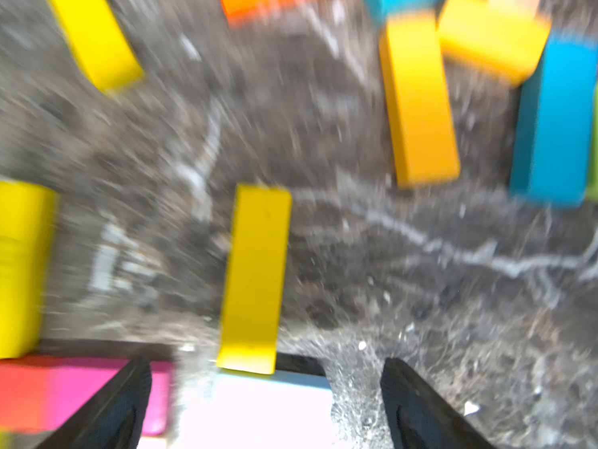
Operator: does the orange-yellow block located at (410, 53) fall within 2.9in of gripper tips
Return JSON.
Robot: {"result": false}
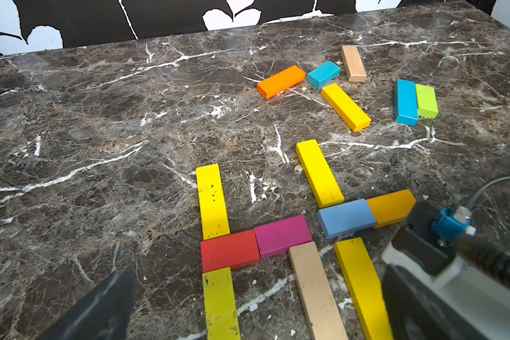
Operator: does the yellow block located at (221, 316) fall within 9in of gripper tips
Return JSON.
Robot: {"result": true}
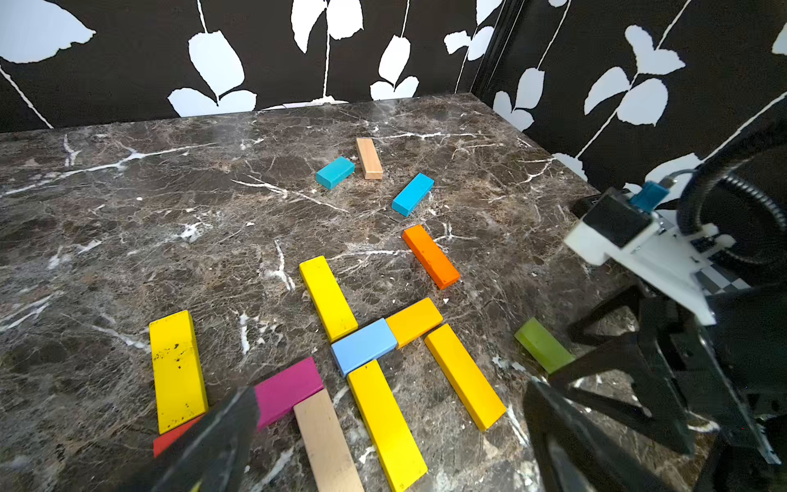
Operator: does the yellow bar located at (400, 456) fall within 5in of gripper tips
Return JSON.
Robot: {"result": false}
